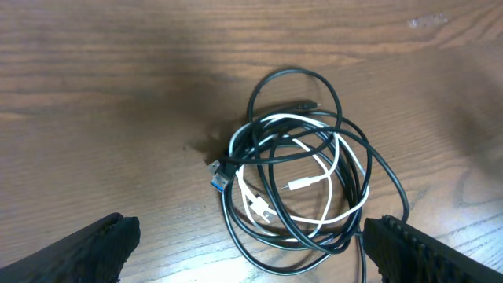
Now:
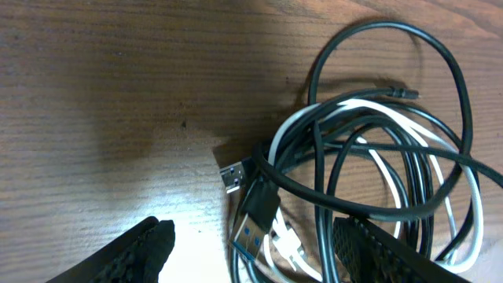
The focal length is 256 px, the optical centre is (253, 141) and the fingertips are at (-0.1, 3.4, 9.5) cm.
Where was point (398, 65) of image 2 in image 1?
[302, 91]
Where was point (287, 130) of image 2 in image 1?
[236, 137]
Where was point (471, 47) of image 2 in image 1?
[349, 70]
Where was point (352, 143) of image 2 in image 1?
[280, 138]
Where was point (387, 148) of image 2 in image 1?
[303, 137]
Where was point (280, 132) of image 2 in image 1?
[233, 139]
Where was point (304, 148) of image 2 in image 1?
[251, 146]
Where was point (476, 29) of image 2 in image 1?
[349, 59]
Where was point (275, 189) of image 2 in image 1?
[235, 167]
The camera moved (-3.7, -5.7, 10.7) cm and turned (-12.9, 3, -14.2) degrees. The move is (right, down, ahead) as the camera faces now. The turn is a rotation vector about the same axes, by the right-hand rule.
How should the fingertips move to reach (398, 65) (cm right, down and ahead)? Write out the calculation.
Same point in image 1: (302, 91)
Lens distortion: small
Corrected for the turn = (302, 91) rotated by (12.9, -3, 14.2) degrees = (310, 42)
Shift in x = 310 − 398 = -88 px
Pixels from centre = 310 − 253 = 57 px
Depth = (focal length × move right − pixels from centre × move ahead) / shift = (256 × (-3.7) − 57 × 10.7) / (-88) = (-947.2 − 609.9) / (-88) = -1557.1 / (-88) = 17.7 cm
Right of the camera = (x − centre x) × depth / focal length = (398 − 253) × 17.7 / 256 = 10.0 cm
Down from the camera = (y − centre y) × depth / focal length = (65 − 141) × 17.7 / 256 = -5.3 cm
Offset = (right, down, depth) − fingertips = (10.0, -5.3, 17.7) − (-0.1, 3.4, 9.5) = (10.1, -8.7, 8.2) cm
If I closed now, would that point be between the fingertips? no
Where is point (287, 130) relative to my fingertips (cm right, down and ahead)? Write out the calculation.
Same point in image 1: (236, 137)
Lens distortion: small
Corrected for the turn = (236, 137) rotated by (12.9, -3, 14.2) degrees = (231, 73)
Shift in y = 73 − 130 = -57 px
Pixels from centre = 73 − 141 = -68 px
Depth = (focal length × move down − pixels from centre × move ahead) / shift = (256 × (-5.7) − (-68) × 10.7) / (-57) = (-1459.2 − (-727.6)) / (-57) = -731.6 / (-57) = 12.8 cm
Right of the camera = (x − centre x) × depth / focal length = (287 − 253) × 12.8 / 256 = 1.7 cm
Down from the camera = (y − centre y) × depth / focal length = (130 − 141) × 12.8 / 256 = -0.6 cm
Offset = (right, down, depth) − fingertips = (1.7, -0.6, 12.8) − (-0.1, 3.4, 9.5) = (1.8, -4.0, 3.3) cm
If I closed now, would that point be between the fingertips? no
